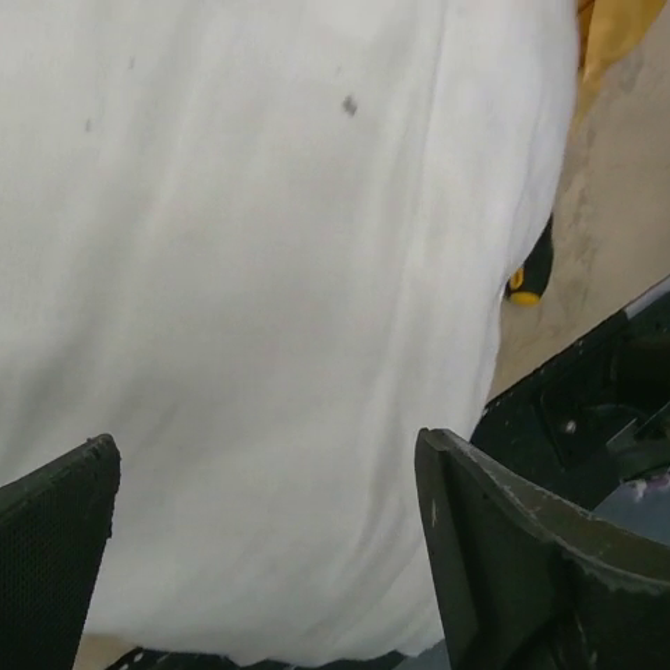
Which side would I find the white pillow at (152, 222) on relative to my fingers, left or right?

left

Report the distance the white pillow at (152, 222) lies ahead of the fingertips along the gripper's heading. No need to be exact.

0.08 metres forward.

